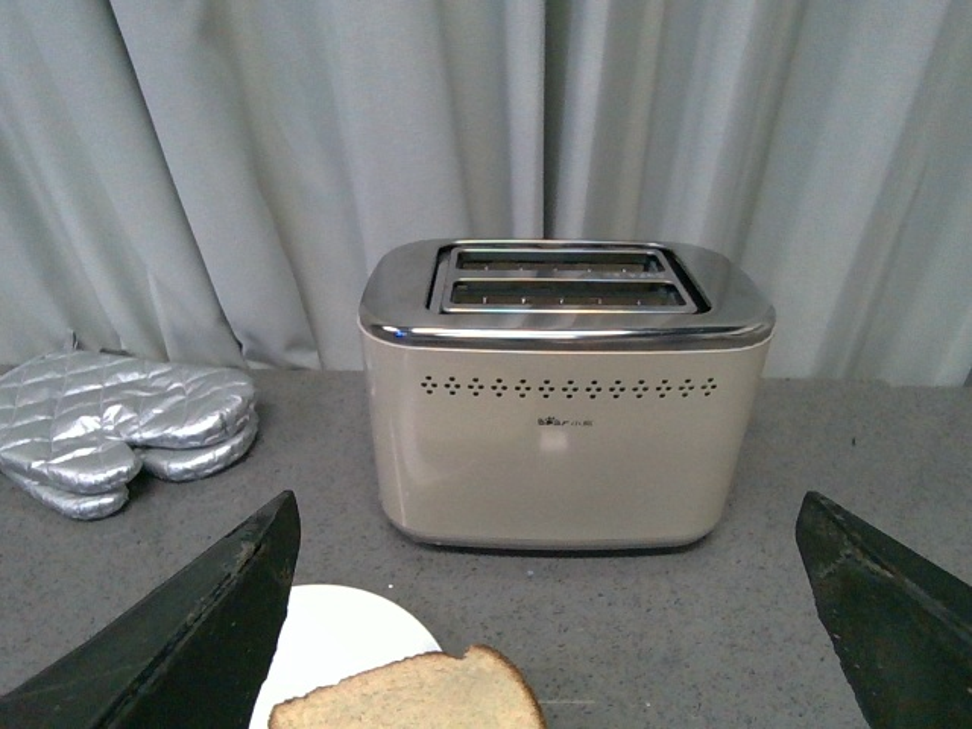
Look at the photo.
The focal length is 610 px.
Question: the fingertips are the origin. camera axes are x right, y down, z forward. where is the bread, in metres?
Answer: (-0.013, 0.143, 0.212)

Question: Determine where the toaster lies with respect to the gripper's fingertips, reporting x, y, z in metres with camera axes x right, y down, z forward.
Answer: (0.035, -0.014, 0.246)

